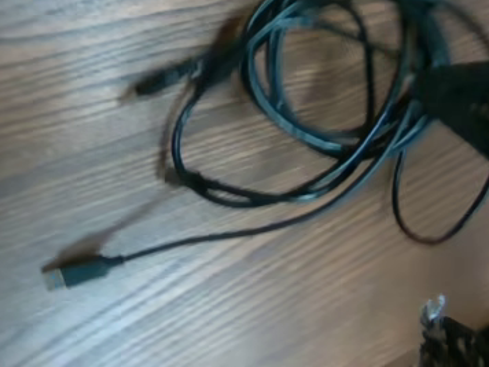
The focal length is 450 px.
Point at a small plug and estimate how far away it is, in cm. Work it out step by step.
Location: (85, 270)
Edges: (45, 282), (121, 258)
Span in the image = √((121 − 45)² + (282 − 258)²) = 80 px
Actual span ≈ 4.8 cm
Distance = focal length × actual span ÷ span in the image = 450 × 4.8 ÷ 80 = 27.0 cm
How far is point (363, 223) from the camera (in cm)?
35.1
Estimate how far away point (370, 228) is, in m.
0.355
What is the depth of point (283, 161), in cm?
31.1
